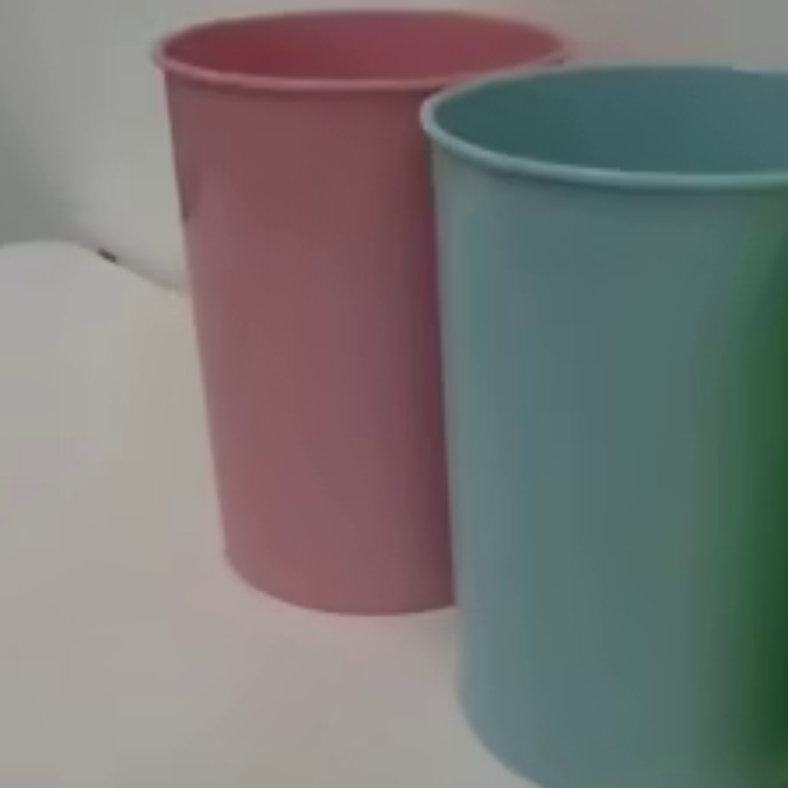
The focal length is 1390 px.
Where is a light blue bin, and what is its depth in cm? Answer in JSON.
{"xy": [635, 323], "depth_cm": 39.2}
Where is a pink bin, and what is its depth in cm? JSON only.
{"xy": [302, 183], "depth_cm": 49.3}
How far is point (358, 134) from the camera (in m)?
0.480
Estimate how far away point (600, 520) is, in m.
0.426
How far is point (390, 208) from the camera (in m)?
0.494
